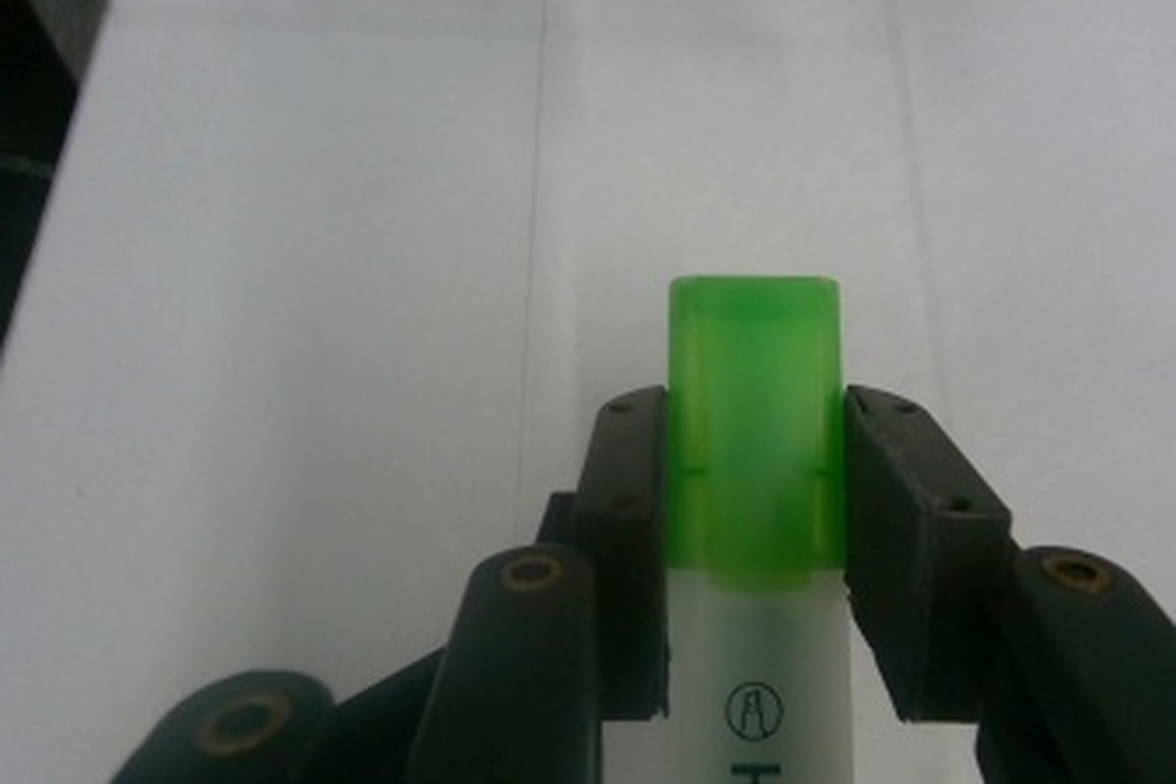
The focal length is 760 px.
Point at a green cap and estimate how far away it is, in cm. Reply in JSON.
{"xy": [754, 327], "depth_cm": 9.4}
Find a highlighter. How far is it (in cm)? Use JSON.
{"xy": [754, 540], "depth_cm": 8.6}
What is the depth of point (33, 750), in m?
0.135
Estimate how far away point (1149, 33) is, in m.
0.208
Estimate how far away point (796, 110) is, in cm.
19.2
